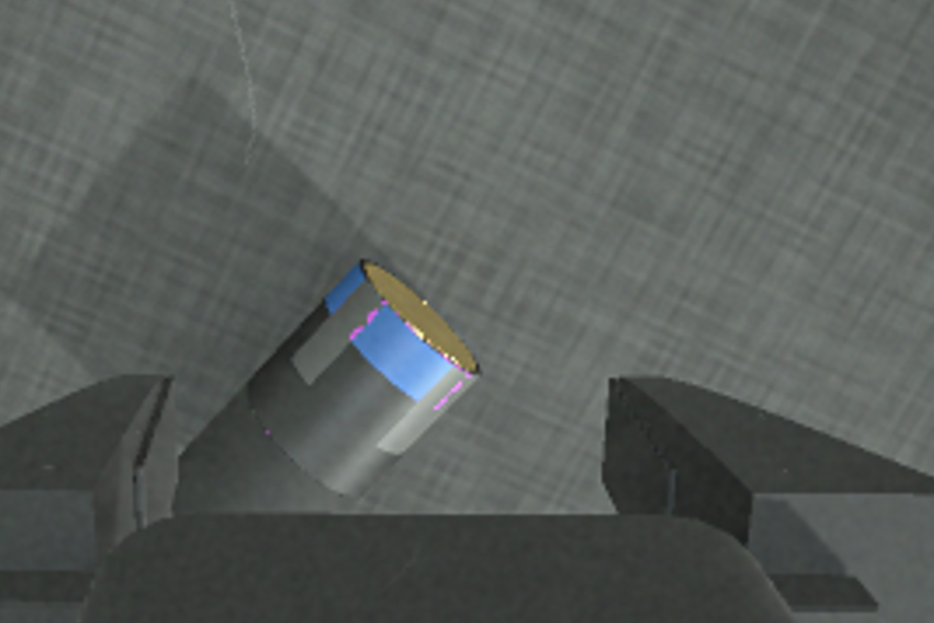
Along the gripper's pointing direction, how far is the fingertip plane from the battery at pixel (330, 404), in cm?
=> 3.6 centimetres
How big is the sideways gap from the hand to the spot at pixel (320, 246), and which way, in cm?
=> 1.1 centimetres left
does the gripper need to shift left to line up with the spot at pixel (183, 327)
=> Yes
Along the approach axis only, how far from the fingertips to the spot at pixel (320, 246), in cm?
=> 6.8 centimetres
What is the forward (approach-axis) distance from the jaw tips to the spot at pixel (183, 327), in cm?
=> 6.7 centimetres
